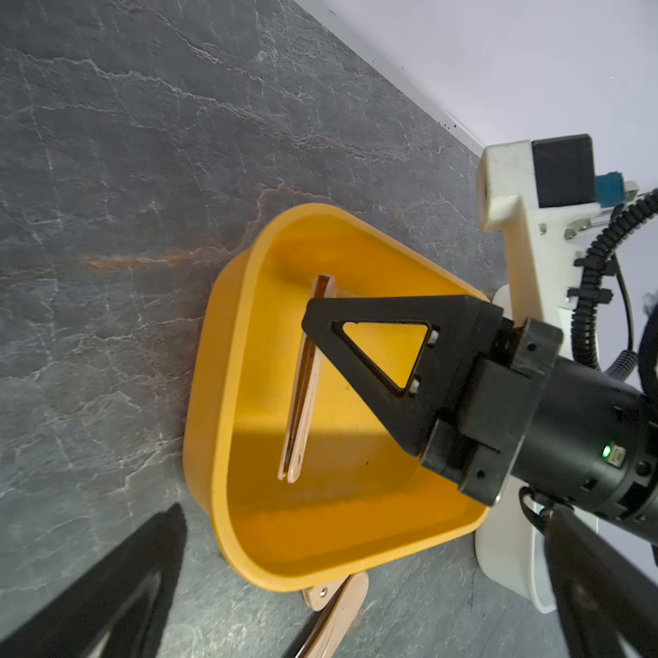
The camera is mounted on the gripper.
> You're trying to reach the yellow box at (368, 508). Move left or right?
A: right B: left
A
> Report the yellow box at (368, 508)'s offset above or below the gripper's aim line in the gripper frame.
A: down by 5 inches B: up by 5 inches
A
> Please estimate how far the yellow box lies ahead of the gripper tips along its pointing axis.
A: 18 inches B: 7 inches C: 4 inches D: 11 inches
C
